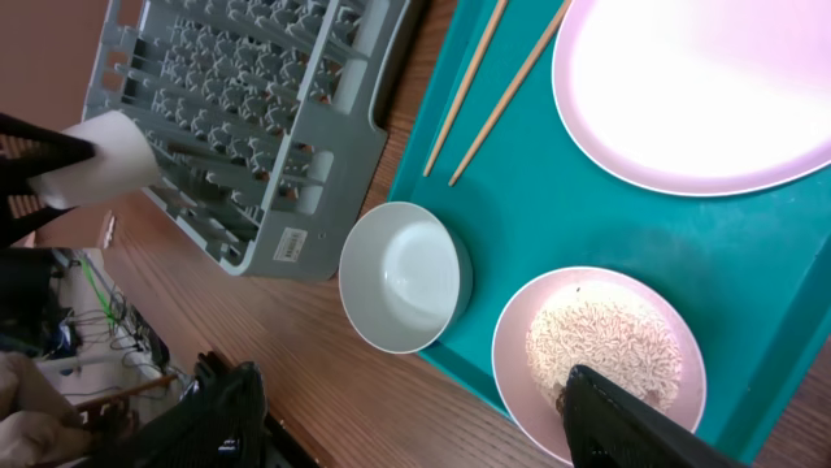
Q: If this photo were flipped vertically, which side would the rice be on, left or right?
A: right
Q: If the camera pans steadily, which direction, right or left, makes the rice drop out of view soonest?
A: left
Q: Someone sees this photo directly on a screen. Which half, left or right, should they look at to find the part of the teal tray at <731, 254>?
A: right
